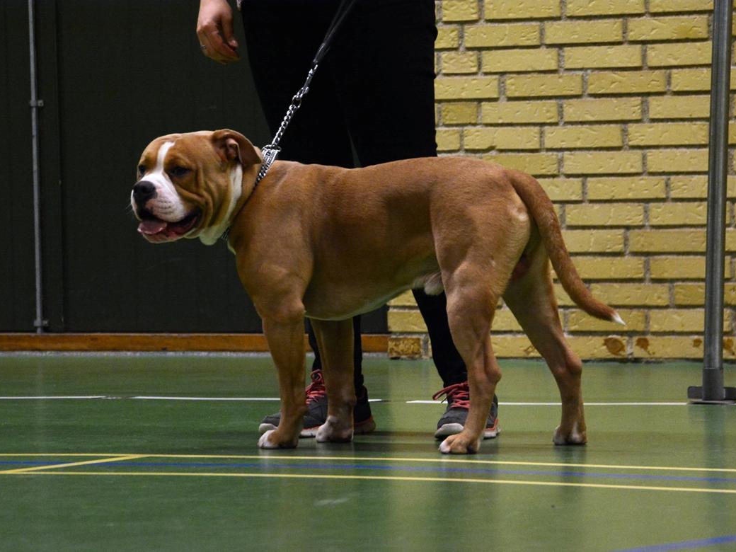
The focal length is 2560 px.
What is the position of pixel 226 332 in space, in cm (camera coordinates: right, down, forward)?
(-81, 32, 1467)

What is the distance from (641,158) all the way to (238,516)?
8.40 m

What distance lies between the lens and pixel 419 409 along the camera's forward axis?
8.43 metres

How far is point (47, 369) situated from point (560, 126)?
112 inches

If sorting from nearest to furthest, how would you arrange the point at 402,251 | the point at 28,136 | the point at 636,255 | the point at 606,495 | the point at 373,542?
1. the point at 373,542
2. the point at 606,495
3. the point at 402,251
4. the point at 636,255
5. the point at 28,136

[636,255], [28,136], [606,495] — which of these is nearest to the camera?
[606,495]

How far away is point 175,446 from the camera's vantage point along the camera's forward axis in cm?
663

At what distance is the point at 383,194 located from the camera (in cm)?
634

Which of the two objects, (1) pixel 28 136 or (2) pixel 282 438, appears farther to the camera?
(1) pixel 28 136

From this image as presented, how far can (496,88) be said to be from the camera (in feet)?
43.0

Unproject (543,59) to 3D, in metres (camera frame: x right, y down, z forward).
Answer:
(0.89, -1.09, 12.96)

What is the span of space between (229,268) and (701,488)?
31.9 feet

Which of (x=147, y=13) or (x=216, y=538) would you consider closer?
(x=216, y=538)

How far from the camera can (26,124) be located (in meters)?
15.0

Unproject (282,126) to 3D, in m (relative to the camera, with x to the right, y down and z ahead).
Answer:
(-0.24, -0.42, 7.11)

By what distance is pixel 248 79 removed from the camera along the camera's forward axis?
47.4ft

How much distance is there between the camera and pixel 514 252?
609cm

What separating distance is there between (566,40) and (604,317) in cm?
682

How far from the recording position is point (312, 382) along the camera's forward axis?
7.43 meters

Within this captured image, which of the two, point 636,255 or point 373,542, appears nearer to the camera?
point 373,542

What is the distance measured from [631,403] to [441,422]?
1.93 metres

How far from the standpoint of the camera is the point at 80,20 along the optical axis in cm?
1483

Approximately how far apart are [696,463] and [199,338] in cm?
882
